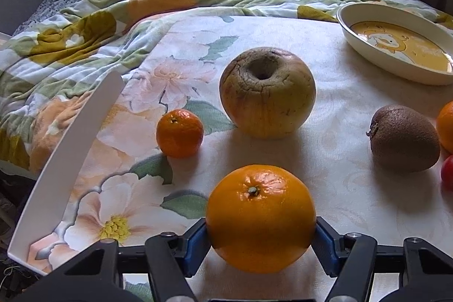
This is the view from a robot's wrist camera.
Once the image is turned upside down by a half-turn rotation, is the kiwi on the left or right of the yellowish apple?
left
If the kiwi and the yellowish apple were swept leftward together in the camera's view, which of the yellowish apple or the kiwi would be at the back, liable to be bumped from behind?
the kiwi
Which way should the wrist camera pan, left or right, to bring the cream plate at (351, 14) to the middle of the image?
right
